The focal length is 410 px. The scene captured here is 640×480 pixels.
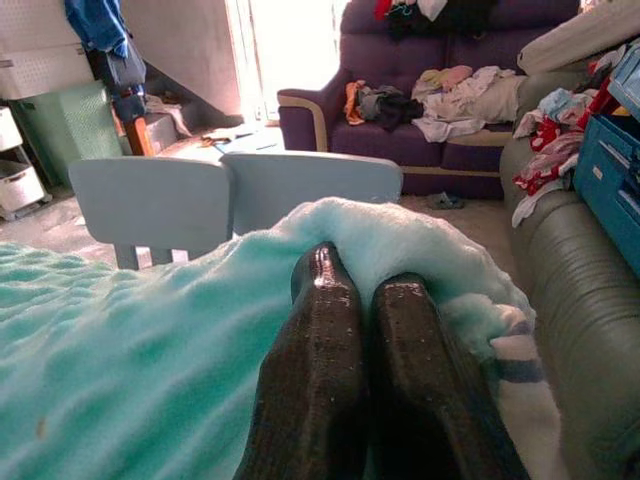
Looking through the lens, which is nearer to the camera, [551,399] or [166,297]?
[551,399]

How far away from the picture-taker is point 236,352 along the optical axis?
0.310 feet

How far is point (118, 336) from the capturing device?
10.9cm

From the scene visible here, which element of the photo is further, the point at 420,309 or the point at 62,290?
the point at 62,290

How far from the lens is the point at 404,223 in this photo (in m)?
0.09

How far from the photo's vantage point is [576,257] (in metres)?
0.81

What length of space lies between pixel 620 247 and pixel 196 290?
0.87 m

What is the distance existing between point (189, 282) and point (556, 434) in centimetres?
9.6

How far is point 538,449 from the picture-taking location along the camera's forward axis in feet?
0.26

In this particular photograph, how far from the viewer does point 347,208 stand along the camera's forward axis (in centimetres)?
10.3

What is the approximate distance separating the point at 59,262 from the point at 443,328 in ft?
0.69

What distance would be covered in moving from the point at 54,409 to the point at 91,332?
2.0 cm

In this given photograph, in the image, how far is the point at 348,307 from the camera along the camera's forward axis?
70 millimetres

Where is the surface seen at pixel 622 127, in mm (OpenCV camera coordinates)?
(606, -218, 814)

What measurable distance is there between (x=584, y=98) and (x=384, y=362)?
1.26m

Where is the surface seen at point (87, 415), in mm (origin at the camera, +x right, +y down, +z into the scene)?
(-55, 42, 97)

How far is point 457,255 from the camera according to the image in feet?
0.29

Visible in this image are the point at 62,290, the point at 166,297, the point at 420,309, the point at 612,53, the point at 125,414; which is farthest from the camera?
the point at 612,53

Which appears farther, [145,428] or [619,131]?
[619,131]

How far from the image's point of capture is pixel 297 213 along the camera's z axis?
12.0cm

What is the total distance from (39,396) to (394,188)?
65.6 centimetres

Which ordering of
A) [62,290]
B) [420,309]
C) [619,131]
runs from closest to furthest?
[420,309], [62,290], [619,131]

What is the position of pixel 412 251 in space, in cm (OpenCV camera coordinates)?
(1.9, 0.3, 8.3)
